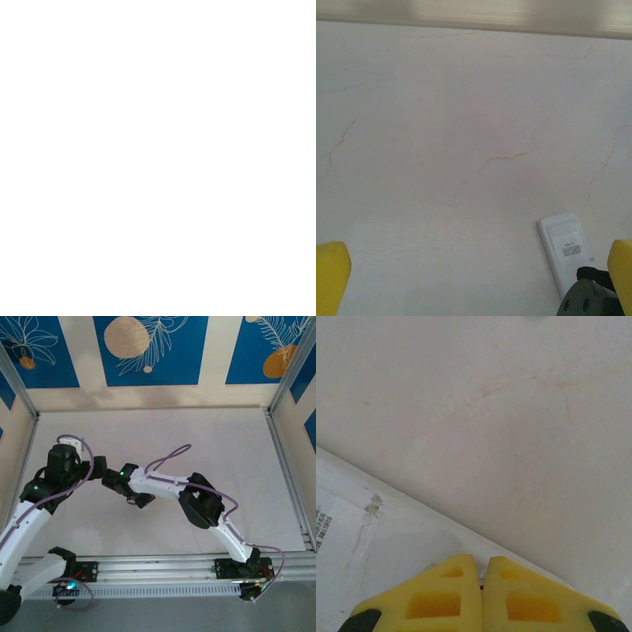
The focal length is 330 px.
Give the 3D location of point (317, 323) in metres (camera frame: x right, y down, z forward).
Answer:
(-0.060, -0.057, 0.122)

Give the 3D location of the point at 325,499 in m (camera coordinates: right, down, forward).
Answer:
(-0.050, 0.009, 0.111)

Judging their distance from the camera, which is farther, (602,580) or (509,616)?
(602,580)

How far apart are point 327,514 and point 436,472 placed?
0.04 m

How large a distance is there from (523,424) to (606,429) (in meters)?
0.03

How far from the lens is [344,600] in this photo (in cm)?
11.3

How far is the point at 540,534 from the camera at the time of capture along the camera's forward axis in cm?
11.9

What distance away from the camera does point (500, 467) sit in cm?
11.8

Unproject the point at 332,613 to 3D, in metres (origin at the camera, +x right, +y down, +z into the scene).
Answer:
(-0.049, 0.048, 0.114)

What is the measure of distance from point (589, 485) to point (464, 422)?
0.05 m

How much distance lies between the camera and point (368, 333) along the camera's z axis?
12.0cm

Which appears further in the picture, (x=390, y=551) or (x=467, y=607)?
(x=390, y=551)

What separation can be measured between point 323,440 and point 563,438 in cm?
9.0

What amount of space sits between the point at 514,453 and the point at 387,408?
50 mm

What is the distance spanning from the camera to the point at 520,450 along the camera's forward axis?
11.7 centimetres

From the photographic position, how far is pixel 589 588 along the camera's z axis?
11.9cm

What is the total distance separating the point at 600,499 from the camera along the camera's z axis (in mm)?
115

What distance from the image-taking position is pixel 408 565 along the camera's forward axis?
0.356ft

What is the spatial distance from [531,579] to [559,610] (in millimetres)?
12

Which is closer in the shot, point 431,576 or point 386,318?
point 431,576

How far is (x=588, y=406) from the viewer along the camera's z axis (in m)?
0.11
